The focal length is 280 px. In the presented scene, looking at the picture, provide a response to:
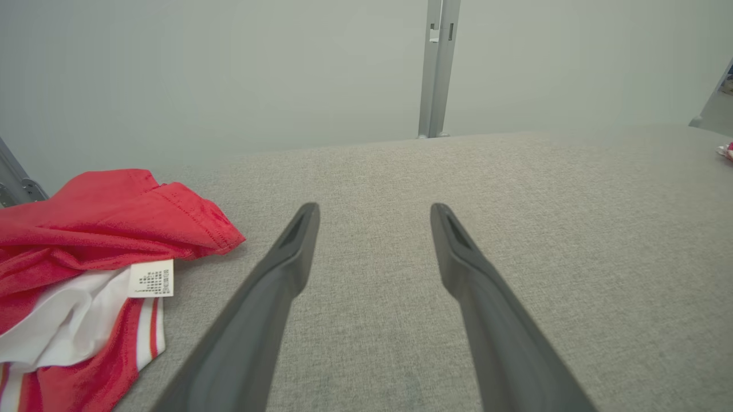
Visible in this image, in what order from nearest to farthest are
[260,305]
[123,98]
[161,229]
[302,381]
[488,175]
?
[260,305] → [302,381] → [161,229] → [488,175] → [123,98]

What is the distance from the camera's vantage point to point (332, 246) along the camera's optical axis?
23.4cm

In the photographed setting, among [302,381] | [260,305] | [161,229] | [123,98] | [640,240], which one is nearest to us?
[260,305]

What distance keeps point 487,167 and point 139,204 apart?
342mm

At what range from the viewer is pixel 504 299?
0.213 ft

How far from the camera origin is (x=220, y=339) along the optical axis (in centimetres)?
5.7

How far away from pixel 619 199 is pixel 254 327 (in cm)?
35.3

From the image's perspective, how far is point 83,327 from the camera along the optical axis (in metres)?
0.155

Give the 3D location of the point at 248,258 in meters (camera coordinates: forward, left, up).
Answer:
(0.228, 0.096, -0.050)

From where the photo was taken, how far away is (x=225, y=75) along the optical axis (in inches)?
23.32

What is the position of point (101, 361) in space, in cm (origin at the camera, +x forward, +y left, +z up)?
(14.7, 14.7, -9.2)

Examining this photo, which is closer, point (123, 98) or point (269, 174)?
point (269, 174)

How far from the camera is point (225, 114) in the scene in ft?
2.089

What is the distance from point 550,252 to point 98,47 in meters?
0.812

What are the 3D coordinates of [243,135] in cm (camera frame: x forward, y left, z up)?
(67.0, 29.3, 14.8)

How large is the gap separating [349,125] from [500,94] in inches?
15.95

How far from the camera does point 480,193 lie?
0.287m

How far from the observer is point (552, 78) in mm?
723

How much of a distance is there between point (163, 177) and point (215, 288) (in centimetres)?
23.8

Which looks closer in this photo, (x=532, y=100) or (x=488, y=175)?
(x=488, y=175)

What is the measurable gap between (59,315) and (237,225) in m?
0.130

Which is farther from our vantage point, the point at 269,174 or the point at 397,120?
the point at 397,120

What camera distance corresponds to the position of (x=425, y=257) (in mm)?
221
